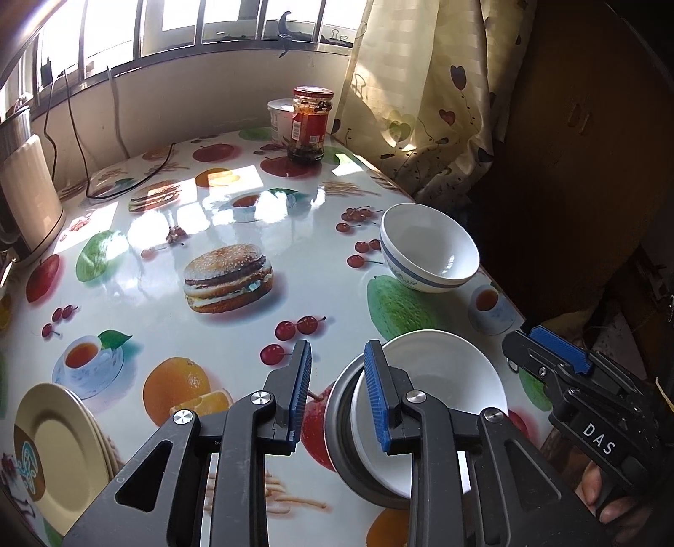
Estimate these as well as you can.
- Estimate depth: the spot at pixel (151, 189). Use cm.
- Approximately 32 centimetres.
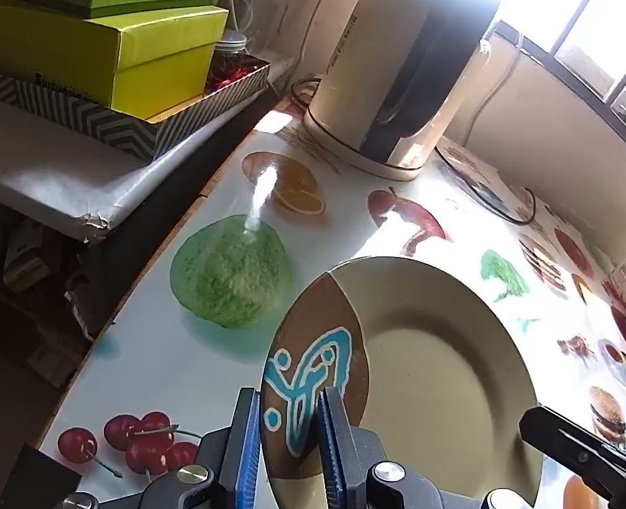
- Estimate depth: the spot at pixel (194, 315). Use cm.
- Approximately 20 centimetres.
